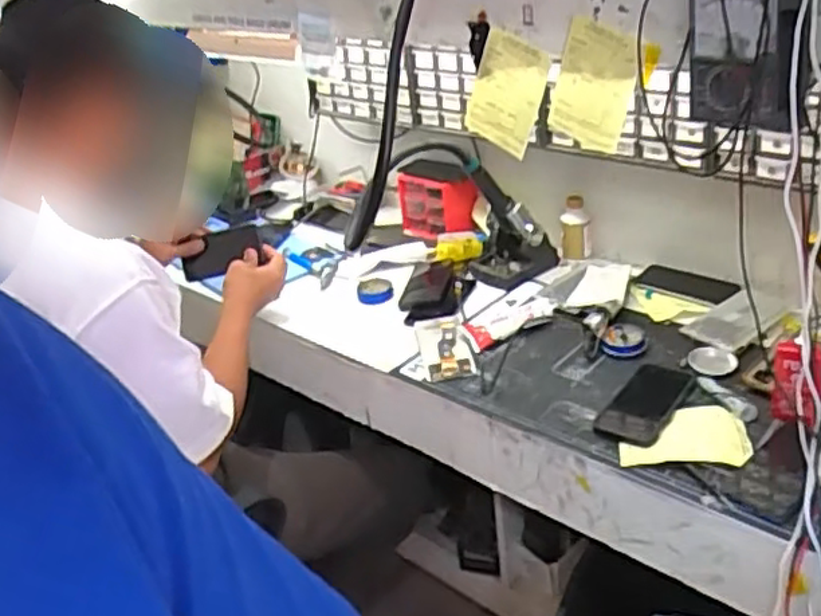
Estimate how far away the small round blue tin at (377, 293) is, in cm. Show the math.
Edge pixels: (356, 291), (393, 291)
True size ≈ 6.2 cm
Size in pixels = 393 - 356 = 37 px
Focal length ≈ 790 px
Distance = focal length * true size / size in pixels = 790 * 6.2 / 37 = 132.4 cm
